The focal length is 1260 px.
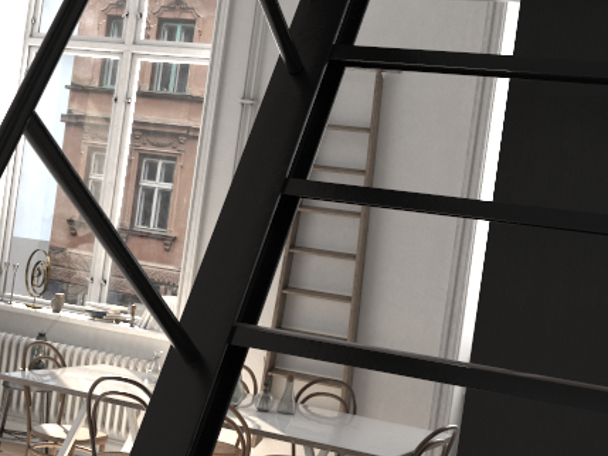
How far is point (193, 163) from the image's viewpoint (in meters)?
8.67

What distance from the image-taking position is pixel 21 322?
29.0 feet

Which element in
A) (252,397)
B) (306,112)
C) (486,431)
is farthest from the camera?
(252,397)

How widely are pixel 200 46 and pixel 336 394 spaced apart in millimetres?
2647

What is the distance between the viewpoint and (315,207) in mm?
7737

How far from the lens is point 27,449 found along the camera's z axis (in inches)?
274

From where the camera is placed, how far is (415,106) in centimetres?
758

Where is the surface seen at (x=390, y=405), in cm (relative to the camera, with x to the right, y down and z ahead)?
(51, 106, 754)

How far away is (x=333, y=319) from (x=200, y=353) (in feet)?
19.7

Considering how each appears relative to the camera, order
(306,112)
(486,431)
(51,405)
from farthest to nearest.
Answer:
(51,405)
(486,431)
(306,112)

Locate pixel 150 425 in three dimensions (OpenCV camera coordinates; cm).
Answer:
(-20, 26, 166)

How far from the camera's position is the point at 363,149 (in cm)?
768

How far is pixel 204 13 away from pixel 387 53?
22.8 ft

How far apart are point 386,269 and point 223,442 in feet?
4.64

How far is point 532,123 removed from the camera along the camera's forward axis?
2.08m

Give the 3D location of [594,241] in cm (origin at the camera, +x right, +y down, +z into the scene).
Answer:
(46, 2, 204)

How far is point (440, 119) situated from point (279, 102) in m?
5.71

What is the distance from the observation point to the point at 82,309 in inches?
351

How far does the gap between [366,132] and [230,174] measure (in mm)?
965

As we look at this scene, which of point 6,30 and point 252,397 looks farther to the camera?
point 6,30

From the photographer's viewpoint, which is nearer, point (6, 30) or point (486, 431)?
point (486, 431)

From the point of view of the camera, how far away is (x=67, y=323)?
28.5 ft

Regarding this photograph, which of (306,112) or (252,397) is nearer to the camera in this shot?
(306,112)
